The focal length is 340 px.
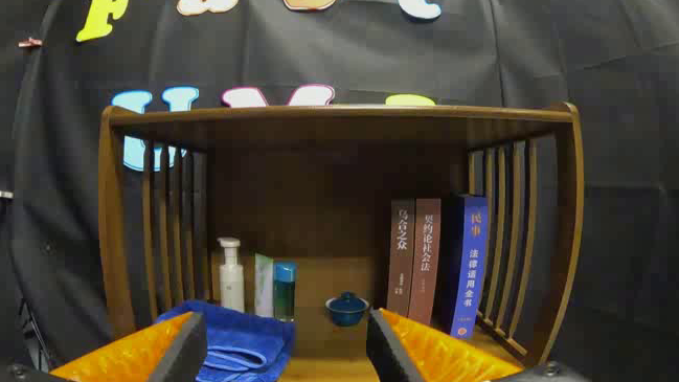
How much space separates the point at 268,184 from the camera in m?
0.677

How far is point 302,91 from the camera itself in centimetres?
103.4

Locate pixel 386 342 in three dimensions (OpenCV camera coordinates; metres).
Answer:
(0.019, 0.065, 0.117)

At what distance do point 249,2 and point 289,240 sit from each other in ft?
3.230

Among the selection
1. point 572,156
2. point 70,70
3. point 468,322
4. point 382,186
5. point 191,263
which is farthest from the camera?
point 70,70

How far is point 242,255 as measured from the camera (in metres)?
0.678

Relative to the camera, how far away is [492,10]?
1.104 metres

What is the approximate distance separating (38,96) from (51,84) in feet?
0.270

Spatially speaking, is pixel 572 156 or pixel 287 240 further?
pixel 287 240

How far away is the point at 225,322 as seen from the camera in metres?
0.433

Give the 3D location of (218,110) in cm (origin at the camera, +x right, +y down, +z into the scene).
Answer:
(-12.3, -9.5, 32.6)

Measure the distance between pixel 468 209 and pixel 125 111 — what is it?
0.497m

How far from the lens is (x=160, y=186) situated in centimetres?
46.9

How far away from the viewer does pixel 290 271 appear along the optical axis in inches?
22.03

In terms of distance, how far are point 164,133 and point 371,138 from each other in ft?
0.970

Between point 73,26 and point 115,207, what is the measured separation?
1268 millimetres

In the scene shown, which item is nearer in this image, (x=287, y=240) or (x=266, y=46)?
(x=287, y=240)

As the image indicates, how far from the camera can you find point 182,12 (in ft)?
3.309

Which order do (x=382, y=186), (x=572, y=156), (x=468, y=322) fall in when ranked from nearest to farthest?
(x=572, y=156)
(x=468, y=322)
(x=382, y=186)

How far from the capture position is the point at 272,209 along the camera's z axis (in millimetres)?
678

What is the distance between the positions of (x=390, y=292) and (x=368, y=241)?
176 millimetres

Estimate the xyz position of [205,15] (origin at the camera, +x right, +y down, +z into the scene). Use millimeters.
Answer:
(-464, -735, 1020)

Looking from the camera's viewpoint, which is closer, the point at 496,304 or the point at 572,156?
the point at 572,156
